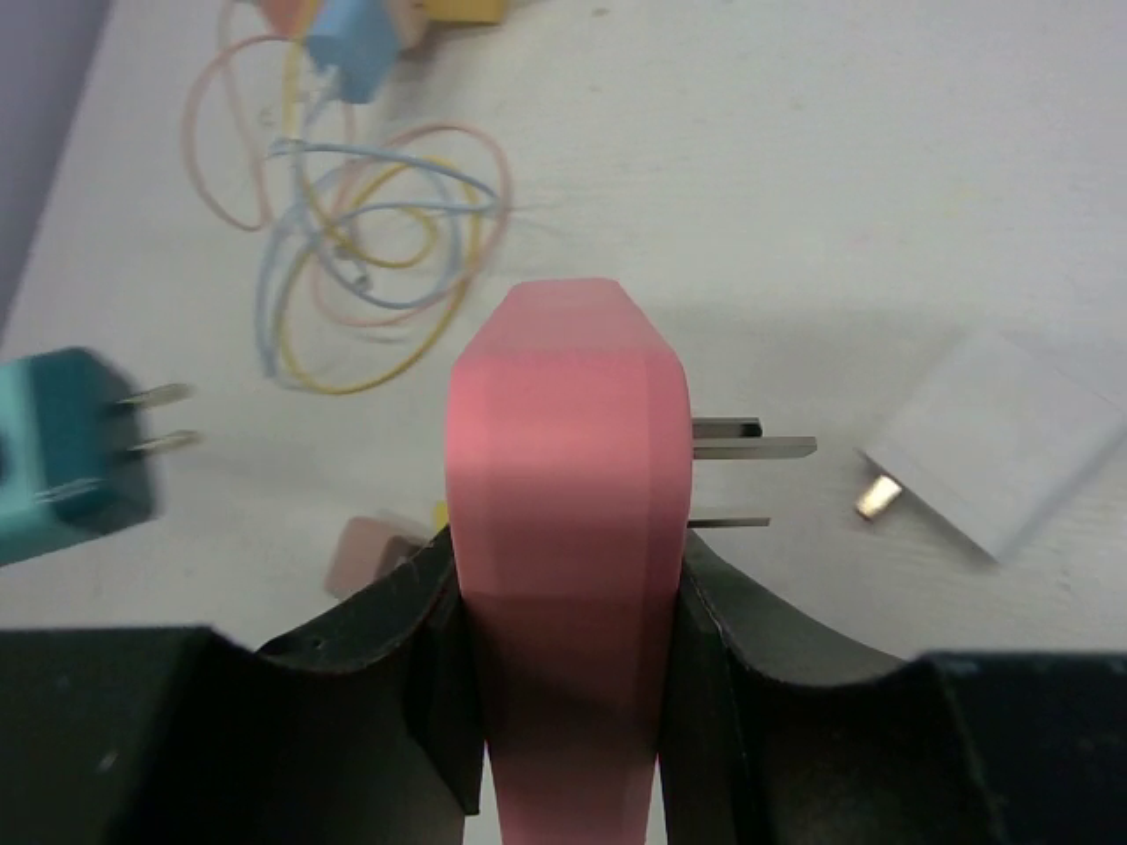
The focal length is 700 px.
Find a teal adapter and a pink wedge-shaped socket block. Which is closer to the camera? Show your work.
Teal adapter: at (76, 479), depth ≈ 14.7 cm
Pink wedge-shaped socket block: at (569, 426), depth ≈ 8.3 cm
Compare the depths: 8.3 < 14.7
Closer to the camera: pink wedge-shaped socket block
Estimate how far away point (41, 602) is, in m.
0.49
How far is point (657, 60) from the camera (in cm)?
33.8
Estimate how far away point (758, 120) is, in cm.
30.5
